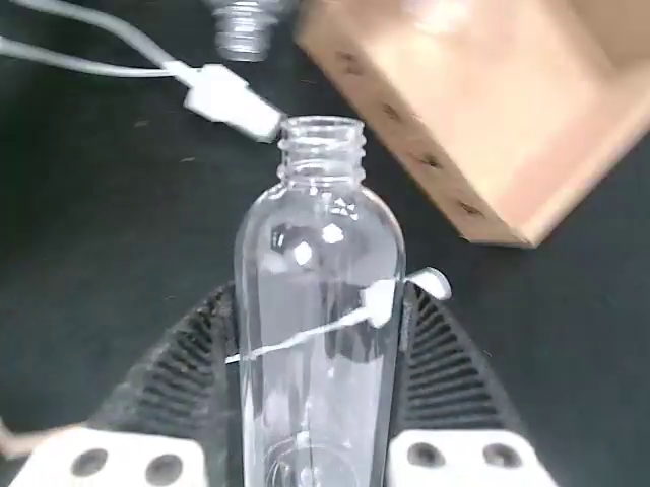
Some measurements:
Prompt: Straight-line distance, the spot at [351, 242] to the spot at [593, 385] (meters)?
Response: About 0.243 meters apart.

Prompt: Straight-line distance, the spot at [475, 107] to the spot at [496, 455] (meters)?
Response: About 0.217 meters apart.

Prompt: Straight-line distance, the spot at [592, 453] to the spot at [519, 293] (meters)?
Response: About 0.114 meters apart.

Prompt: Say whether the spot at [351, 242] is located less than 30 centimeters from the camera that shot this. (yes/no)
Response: Yes

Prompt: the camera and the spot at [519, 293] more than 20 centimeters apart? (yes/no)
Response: Yes

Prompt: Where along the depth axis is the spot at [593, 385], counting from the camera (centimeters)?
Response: 28.7 centimeters, roughly.

